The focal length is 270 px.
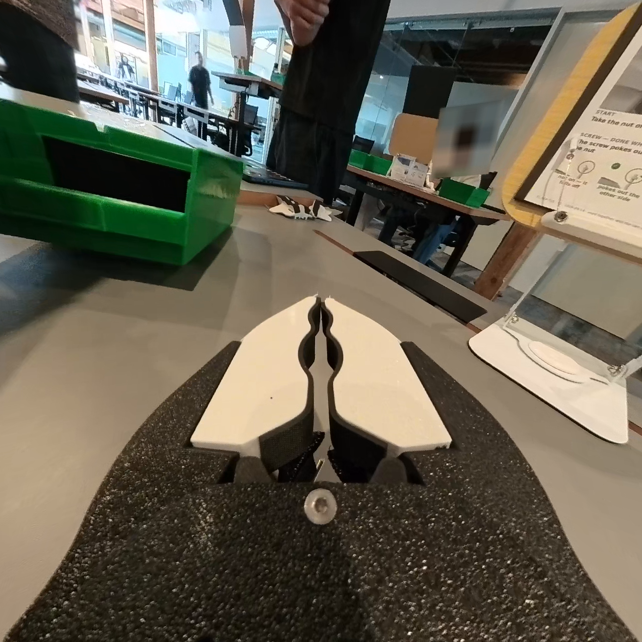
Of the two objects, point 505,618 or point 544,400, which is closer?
point 505,618

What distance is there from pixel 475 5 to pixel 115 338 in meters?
4.79

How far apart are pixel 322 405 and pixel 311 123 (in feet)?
2.97

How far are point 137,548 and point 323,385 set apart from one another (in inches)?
7.49

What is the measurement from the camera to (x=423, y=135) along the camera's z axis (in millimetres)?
1690

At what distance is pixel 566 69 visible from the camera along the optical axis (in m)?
2.60

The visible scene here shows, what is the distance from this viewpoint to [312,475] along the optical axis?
16.5cm

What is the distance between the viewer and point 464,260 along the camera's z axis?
3.65 meters

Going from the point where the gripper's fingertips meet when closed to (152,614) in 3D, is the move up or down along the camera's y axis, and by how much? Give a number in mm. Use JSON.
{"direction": "down", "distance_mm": 51}

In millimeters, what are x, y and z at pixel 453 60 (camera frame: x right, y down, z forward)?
(1810, -3553, 3677)

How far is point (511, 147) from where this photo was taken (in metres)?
3.02

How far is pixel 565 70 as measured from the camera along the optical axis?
8.561 ft

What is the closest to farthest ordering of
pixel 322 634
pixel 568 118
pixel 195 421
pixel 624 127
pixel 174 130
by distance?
1. pixel 322 634
2. pixel 195 421
3. pixel 624 127
4. pixel 568 118
5. pixel 174 130

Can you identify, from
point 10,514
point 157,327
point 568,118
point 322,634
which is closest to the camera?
point 322,634

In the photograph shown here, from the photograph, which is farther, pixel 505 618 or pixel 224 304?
pixel 224 304

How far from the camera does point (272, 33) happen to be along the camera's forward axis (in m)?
4.97

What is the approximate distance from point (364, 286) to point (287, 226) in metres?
0.26

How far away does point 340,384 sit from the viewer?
78mm

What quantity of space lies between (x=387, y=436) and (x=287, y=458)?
2.8 centimetres

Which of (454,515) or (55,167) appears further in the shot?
(55,167)

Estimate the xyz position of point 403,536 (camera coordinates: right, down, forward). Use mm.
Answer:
(14, 36, 45)

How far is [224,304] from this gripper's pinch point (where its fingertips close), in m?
0.18

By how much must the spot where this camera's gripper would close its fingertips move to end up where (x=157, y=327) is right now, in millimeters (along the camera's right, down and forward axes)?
(-142, 16, 91)

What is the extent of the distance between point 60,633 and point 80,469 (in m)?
0.14

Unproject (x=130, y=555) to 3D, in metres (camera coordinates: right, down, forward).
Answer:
(-0.030, 0.037, 0.043)

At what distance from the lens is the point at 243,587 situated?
40mm

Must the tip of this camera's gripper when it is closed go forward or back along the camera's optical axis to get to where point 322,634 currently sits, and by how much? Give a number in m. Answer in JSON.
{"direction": "back", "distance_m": 0.107}
